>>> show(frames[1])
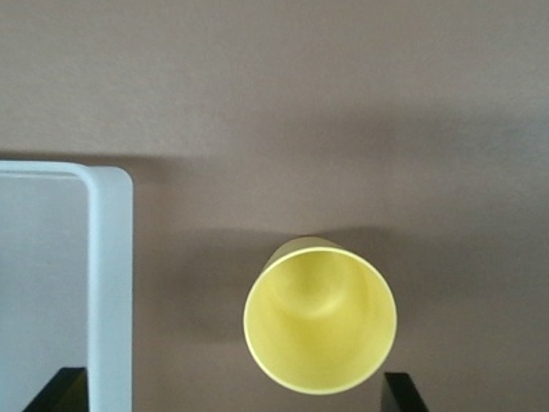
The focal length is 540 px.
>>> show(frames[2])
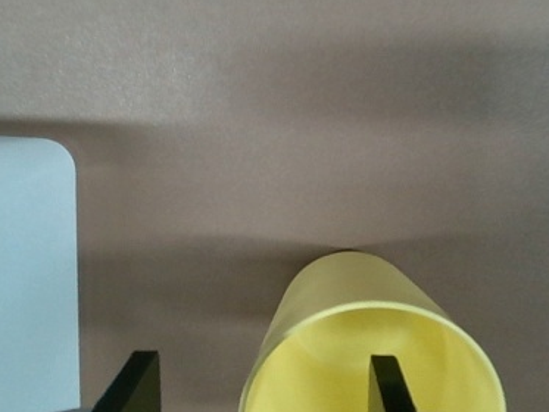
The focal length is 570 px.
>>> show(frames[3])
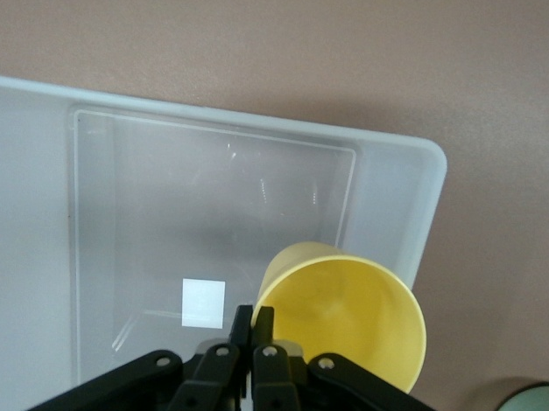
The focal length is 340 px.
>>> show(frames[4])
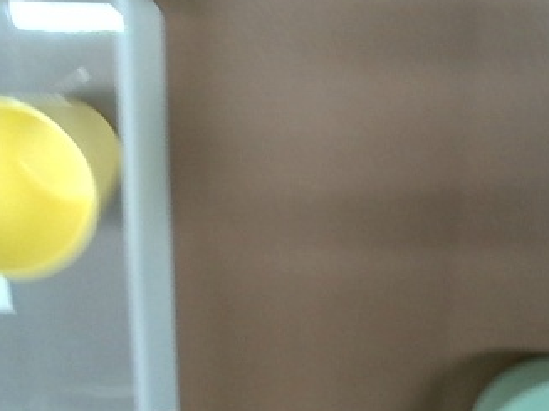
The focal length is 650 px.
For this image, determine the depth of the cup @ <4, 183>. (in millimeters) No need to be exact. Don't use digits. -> Three hundred thirty-one millimetres
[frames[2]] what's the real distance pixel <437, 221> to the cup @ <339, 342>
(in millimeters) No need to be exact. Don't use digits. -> Sixty-six millimetres
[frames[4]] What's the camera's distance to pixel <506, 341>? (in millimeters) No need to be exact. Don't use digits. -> Three hundred eighty millimetres
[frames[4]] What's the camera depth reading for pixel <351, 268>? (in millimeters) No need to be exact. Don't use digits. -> Three hundred seventy-two millimetres
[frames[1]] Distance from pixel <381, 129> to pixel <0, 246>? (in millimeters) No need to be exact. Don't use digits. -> Two hundred fifty-seven millimetres
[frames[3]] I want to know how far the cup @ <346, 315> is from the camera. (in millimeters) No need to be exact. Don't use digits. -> Two hundred fourteen millimetres
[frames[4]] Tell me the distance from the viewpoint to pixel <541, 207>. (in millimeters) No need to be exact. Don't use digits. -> Three hundred fifty-six millimetres
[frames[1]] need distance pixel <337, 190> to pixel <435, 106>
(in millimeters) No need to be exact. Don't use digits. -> Eighty-one millimetres
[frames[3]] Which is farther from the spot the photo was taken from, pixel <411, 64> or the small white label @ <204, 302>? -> The small white label @ <204, 302>
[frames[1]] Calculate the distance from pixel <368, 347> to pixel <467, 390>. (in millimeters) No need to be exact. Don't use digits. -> One hundred fourteen millimetres
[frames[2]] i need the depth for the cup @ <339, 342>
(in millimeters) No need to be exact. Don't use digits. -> Two hundred forty-three millimetres
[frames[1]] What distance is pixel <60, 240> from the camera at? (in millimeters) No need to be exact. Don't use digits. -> Three hundred forty-six millimetres
